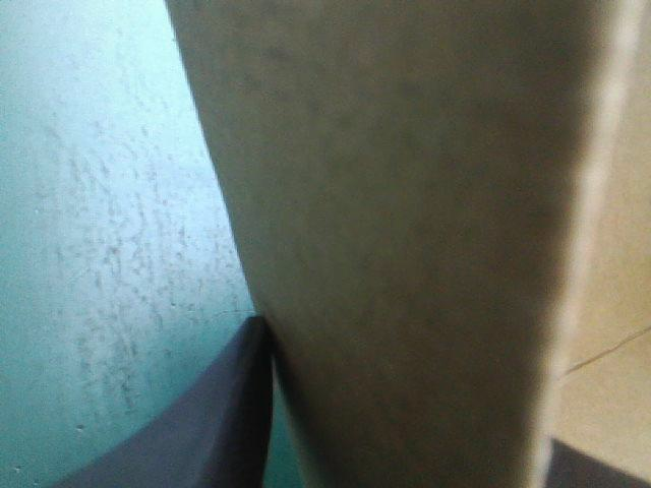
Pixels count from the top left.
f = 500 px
[request] What depth does the camera see pixel (224, 456) at? Spell it out.
[reply] seven centimetres
[request] distance from pixel (145, 235) to pixel (177, 269)? Spell it out.
[reply] three centimetres
[request] Please report the distance between the lens and pixel (107, 247). Spell it out.
[reply] twenty-nine centimetres
[request] How far away from the viewer does pixel (177, 269) sit? Spell it out.
[reply] thirty centimetres
[request] Compared with pixel (145, 235), is pixel (33, 422) closer to the camera?
[reply] yep
[request] Give the 3D distance separating pixel (107, 247) and pixel (66, 214). Spell it out.
[reply] three centimetres
[request] How much distance separates the camera from pixel (66, 214)? Spell it out.
[reply] twenty-nine centimetres
[request] Work out how far pixel (24, 350) is from the camera's viewpoint. Spell it out.
[reply] twenty-six centimetres
